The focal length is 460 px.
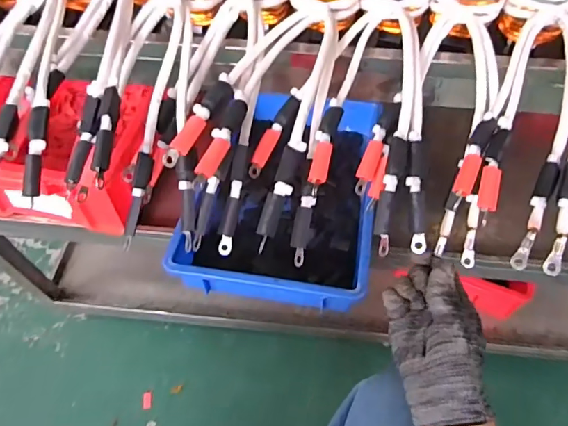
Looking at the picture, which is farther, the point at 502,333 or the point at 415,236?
the point at 502,333

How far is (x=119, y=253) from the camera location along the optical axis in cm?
126.1

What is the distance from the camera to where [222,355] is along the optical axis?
48.86 inches

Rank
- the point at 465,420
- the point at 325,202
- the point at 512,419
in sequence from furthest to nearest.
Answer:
the point at 512,419, the point at 325,202, the point at 465,420

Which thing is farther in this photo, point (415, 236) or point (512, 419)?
point (512, 419)

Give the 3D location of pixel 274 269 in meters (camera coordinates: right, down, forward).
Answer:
(-0.013, 0.088, 0.726)

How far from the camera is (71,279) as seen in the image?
4.017 feet

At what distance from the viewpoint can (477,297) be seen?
42.57 inches

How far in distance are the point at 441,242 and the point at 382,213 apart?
0.08 meters

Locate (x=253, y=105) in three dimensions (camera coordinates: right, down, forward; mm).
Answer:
(-27, -96, 410)

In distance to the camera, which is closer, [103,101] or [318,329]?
[103,101]

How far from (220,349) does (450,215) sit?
0.97 meters

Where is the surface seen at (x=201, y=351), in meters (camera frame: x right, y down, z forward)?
(-0.214, 0.362, 1.235)

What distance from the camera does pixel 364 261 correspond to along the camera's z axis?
675mm

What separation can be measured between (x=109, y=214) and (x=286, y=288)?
1.070 ft

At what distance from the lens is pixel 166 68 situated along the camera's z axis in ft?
1.35

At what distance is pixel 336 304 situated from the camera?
67.7 cm

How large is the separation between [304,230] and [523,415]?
105.5 cm

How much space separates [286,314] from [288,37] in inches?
34.54

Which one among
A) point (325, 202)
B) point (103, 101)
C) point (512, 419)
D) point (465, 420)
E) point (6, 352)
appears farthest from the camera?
point (6, 352)

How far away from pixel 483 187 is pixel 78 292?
1.12 meters

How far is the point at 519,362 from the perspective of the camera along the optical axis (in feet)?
3.80

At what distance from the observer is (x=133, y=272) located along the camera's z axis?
122.5cm
